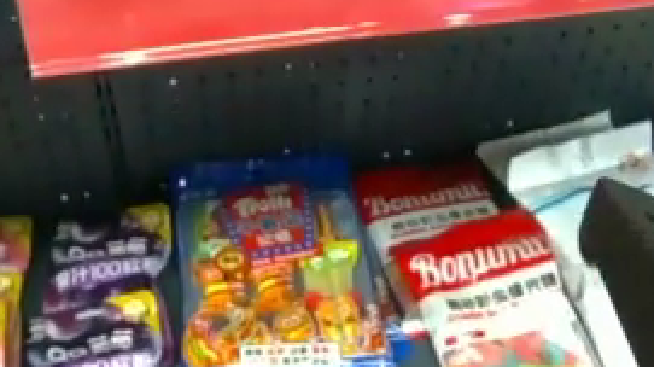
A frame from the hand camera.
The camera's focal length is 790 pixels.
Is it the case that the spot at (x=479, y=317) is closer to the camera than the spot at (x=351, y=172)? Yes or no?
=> Yes.
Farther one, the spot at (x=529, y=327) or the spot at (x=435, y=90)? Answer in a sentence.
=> The spot at (x=435, y=90) is the more distant one.
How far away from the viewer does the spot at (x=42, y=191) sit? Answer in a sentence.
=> It's 70.8 cm away.
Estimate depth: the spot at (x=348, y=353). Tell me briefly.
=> Maybe 58.7 cm.
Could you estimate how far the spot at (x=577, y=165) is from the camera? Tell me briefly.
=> Close to 70.7 cm.
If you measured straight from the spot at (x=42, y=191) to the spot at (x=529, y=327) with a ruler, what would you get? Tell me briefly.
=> Straight line: 44.3 cm.
